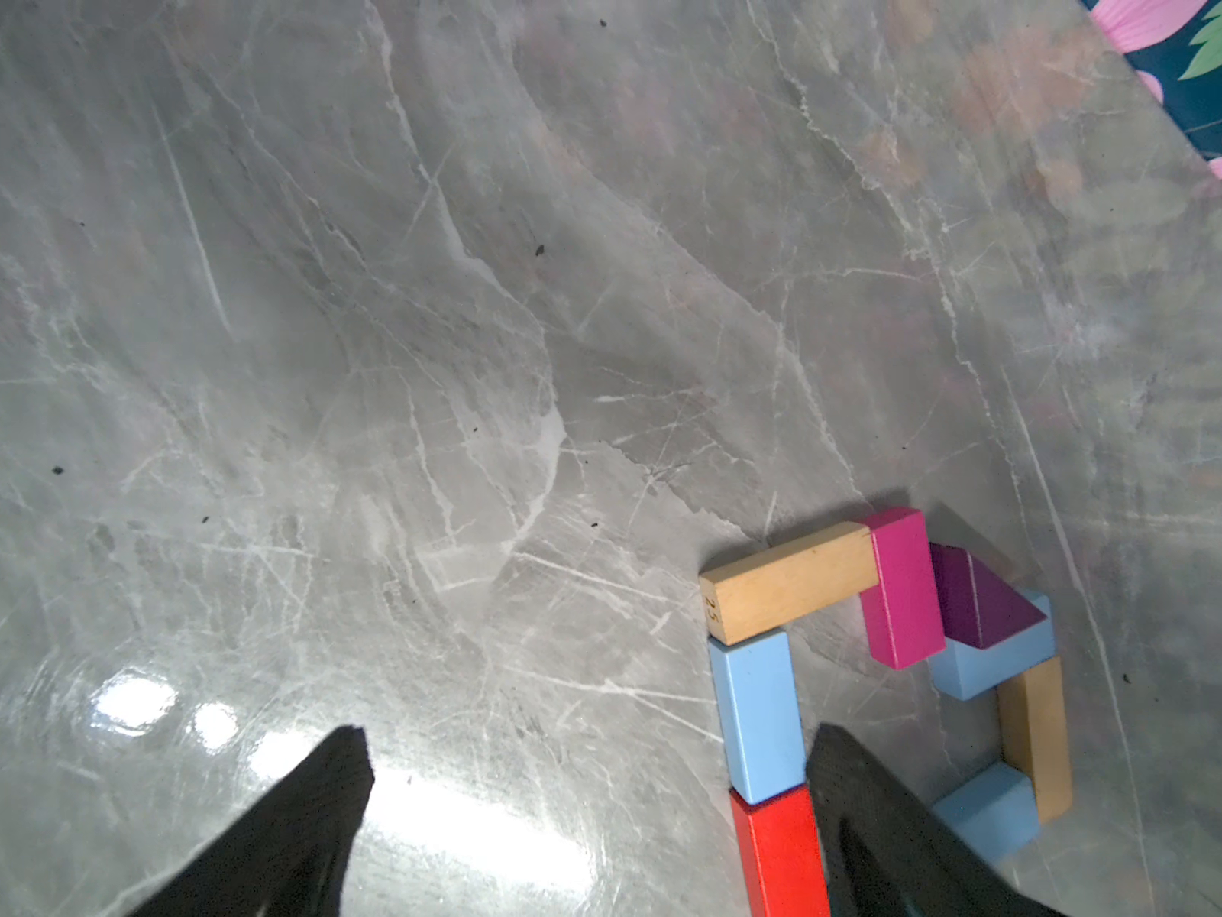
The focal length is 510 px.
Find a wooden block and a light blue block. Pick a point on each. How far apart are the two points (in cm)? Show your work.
Wooden block: at (813, 571), depth ~ 21.1 cm
Light blue block: at (752, 670), depth ~ 20.3 cm
Difference in the image plane ~ 4.5 cm
Depth difference = 21.1 - 20.3 = 0.8 cm
Total distance = sqrt(difference in the image plane**2 + depth difference**2) = sqrt(4.5**2 + 0.8**2) = 4.6 cm
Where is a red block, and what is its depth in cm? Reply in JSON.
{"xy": [772, 826], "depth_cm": 20.7}
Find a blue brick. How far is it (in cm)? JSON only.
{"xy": [991, 813], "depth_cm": 24.1}
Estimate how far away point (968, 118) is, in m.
0.246
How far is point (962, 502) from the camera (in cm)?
25.0
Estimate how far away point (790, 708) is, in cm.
20.8
